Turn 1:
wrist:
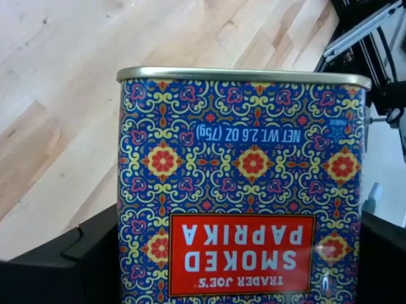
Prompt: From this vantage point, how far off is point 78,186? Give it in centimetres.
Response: That's 25 cm.

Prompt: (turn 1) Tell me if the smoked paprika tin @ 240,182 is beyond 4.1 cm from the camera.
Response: Yes.

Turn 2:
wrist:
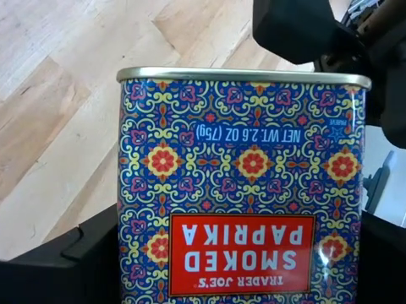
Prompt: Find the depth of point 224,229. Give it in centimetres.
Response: 7 cm.

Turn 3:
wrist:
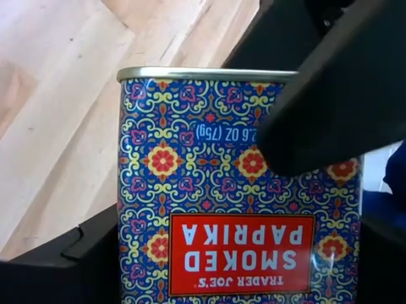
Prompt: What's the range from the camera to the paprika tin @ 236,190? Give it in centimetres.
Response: Roughly 7 cm from the viewpoint.

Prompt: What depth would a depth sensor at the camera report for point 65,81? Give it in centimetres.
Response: Maybe 24 cm.

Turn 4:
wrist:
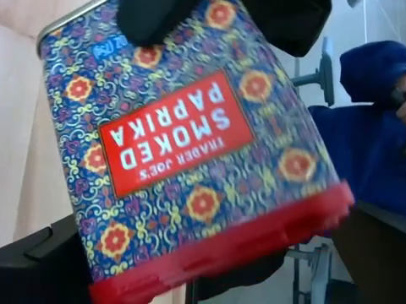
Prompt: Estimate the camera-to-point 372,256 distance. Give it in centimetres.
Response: 8 cm from the camera.

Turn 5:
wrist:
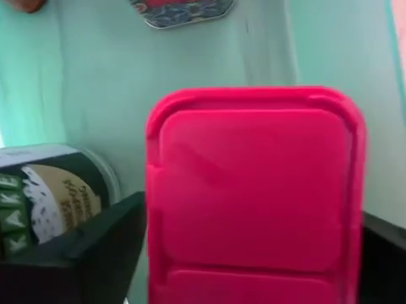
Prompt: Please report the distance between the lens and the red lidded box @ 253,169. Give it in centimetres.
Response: Its depth is about 7 cm.

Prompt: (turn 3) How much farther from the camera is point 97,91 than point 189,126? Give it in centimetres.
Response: Roughly 19 cm farther from the camera.

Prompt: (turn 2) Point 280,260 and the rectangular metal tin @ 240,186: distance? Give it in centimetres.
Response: It's about 2 cm.

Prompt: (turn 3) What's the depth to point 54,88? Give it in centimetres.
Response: Around 23 cm.

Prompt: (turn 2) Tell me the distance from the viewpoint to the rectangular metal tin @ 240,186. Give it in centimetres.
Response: Roughly 7 cm from the viewpoint.

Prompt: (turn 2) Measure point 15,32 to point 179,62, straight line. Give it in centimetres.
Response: 14 cm

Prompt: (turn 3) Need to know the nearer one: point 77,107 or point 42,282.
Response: That's point 42,282.

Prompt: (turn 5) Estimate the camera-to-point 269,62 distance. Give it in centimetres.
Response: Maybe 13 cm.

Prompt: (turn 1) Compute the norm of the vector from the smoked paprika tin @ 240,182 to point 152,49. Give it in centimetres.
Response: Around 27 cm.

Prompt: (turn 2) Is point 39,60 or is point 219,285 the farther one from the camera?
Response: Looks like point 39,60.

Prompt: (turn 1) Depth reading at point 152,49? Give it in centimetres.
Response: About 30 cm.

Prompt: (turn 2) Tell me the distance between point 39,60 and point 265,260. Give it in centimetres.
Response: That's roughly 23 cm.

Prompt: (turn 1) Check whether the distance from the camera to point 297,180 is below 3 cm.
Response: No.

